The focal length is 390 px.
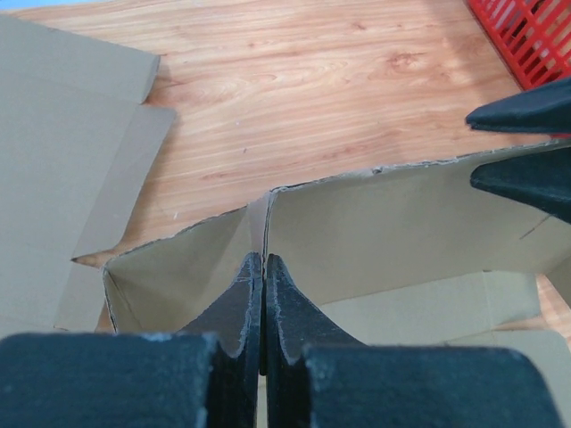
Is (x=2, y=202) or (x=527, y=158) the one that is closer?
(x=527, y=158)

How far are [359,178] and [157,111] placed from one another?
29.5 cm

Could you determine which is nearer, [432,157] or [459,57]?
[432,157]

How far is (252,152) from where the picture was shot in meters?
0.415

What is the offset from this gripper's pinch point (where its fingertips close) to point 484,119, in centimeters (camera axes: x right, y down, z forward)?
(9.0, -5.7, 1.2)

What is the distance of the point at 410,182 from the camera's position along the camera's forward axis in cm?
18.3

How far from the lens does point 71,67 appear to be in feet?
1.346

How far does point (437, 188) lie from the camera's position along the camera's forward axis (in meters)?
0.194

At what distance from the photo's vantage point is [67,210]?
35.5 cm

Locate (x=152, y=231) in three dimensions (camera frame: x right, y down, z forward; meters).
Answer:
(-0.129, 0.017, 0.366)

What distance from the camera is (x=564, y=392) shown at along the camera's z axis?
0.373m

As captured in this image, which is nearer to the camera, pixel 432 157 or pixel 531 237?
pixel 531 237

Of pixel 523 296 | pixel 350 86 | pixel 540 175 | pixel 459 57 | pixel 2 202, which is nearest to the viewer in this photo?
pixel 540 175

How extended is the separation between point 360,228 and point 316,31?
36.4cm

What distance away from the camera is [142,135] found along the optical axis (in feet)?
1.255

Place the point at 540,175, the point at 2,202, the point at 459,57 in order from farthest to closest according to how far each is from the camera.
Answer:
the point at 459,57 → the point at 2,202 → the point at 540,175

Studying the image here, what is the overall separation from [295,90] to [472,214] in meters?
0.281

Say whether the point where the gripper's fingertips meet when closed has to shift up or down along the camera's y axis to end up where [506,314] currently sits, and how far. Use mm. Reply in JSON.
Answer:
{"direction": "down", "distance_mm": 79}

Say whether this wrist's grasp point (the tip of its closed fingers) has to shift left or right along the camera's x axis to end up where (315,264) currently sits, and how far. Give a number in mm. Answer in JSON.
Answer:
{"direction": "right", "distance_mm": 27}

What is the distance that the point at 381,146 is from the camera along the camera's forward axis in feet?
1.464

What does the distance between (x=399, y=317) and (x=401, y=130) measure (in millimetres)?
222

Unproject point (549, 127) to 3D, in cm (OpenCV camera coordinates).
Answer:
(9.7, -3.2, 14.6)

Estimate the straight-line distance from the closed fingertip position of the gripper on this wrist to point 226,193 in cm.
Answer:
25.2

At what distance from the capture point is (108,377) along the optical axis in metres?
0.030

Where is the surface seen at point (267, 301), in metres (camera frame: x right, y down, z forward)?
(-0.005, 0.023, 0.101)

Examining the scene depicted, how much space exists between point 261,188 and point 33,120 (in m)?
0.245

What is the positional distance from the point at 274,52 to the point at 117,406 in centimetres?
48.8
